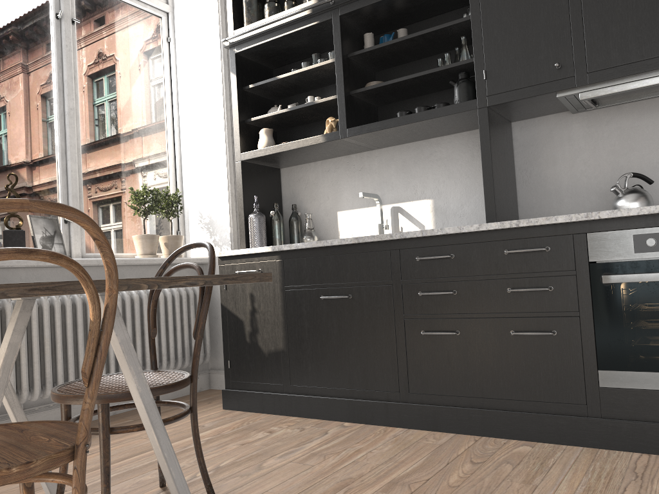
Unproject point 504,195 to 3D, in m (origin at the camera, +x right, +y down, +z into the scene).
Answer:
(0.89, -0.29, 2.89)

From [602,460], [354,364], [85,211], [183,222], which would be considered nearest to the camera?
[602,460]

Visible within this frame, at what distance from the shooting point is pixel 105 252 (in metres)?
1.11

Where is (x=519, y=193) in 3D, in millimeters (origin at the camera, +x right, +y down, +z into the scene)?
(1022, -313, 3078)

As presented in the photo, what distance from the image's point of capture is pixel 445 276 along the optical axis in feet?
8.74

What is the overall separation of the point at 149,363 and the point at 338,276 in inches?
54.5

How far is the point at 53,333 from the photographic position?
3073mm

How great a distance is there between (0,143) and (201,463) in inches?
94.2

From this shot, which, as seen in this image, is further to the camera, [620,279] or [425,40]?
[425,40]

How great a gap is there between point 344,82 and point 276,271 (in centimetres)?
114

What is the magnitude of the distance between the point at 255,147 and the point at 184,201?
880 mm

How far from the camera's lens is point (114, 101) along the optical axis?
3.94 metres

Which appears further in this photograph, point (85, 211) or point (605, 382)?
point (85, 211)

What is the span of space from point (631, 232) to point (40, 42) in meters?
3.46

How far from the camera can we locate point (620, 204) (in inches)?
99.7

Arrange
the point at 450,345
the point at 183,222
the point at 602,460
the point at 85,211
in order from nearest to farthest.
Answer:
the point at 602,460 < the point at 450,345 < the point at 85,211 < the point at 183,222

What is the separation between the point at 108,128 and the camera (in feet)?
12.7

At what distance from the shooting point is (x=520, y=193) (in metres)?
3.07

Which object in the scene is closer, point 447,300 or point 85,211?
point 447,300

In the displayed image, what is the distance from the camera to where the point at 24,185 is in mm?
3377

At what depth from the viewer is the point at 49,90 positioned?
140 inches

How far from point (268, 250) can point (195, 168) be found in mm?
1376

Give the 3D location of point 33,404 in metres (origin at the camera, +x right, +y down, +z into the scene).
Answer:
(-1.60, 0.83, 3.08)
